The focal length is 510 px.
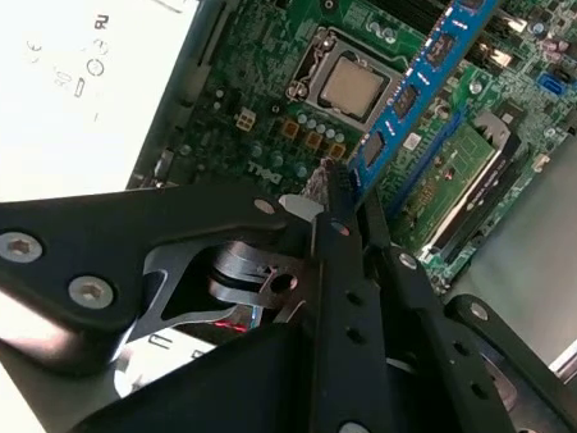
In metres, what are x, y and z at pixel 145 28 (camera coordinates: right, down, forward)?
(-0.053, -0.069, 0.190)

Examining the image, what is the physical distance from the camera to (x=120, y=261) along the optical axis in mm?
84

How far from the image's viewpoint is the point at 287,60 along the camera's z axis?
0.334m

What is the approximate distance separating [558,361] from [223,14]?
0.282 metres

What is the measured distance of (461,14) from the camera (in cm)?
14.8

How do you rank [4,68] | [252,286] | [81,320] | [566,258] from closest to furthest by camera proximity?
[81,320]
[252,286]
[4,68]
[566,258]

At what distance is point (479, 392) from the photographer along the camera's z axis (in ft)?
0.280

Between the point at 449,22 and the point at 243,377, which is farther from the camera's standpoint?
the point at 449,22

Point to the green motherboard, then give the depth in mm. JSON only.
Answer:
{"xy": [283, 71], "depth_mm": 337}

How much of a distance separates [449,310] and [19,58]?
0.180 meters

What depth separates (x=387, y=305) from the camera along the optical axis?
115mm

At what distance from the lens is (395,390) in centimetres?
8.8

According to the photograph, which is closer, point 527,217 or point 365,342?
point 365,342

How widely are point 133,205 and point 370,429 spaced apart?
0.059 metres

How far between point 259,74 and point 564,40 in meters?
0.200

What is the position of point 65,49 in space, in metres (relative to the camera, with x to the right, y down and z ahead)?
(-0.083, -0.063, 0.194)

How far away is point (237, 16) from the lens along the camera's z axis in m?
0.323

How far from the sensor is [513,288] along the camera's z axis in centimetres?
34.9
